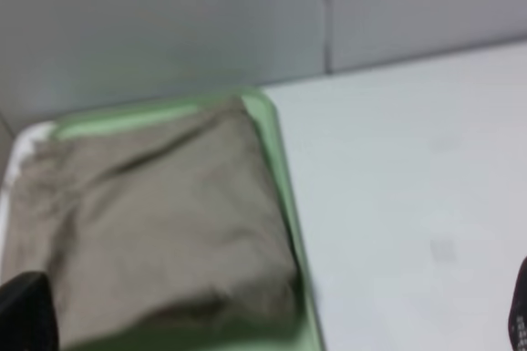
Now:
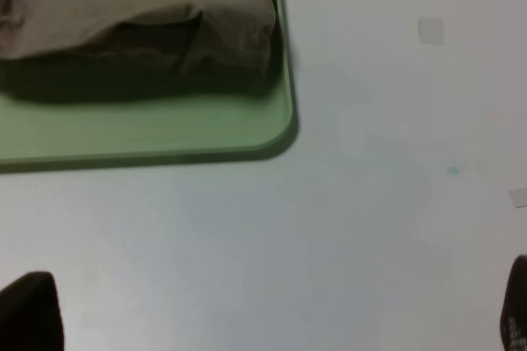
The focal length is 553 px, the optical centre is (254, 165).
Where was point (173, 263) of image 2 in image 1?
out of view
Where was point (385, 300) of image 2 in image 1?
out of view
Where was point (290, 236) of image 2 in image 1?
out of view
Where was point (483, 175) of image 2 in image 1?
out of view
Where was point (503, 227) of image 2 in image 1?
out of view
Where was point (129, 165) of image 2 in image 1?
out of view
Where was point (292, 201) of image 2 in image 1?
out of view
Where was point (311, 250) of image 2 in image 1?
out of view
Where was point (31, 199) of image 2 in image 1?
out of view
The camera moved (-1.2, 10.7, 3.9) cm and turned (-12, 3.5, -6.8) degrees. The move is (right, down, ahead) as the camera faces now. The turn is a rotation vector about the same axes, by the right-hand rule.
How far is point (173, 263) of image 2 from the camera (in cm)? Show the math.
In image 1: out of view, so can't triangulate
Depth by eye ≈ 33.8 cm
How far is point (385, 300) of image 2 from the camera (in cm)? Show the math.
In image 1: out of view, so can't triangulate
Depth by eye ≈ 32.7 cm
